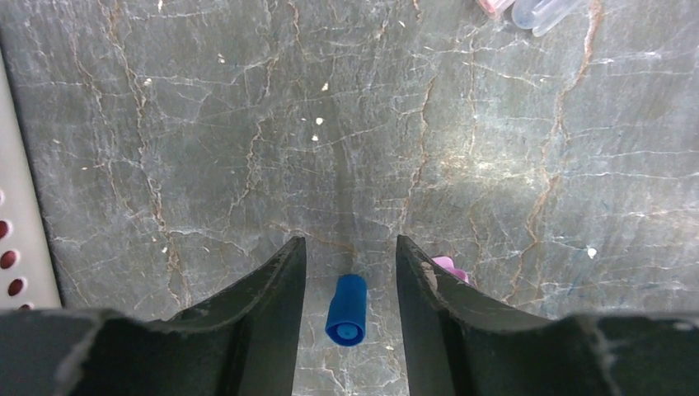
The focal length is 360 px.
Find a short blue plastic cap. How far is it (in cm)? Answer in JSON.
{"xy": [346, 309], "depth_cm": 14.8}
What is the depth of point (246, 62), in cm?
13.9
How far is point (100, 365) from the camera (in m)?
0.032
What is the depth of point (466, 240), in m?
0.160
